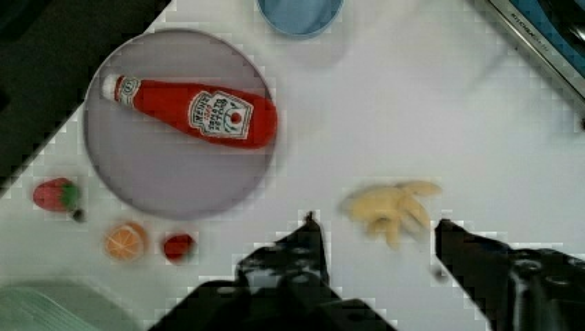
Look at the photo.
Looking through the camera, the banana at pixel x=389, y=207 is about 59 cm away.
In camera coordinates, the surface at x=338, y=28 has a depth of 59 cm.
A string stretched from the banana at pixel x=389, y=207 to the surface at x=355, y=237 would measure 6 cm.
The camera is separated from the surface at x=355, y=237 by 59 cm.
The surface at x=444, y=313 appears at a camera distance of 60 cm.
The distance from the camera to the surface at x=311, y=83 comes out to 59 cm.
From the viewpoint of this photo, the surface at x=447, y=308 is 60 cm away.
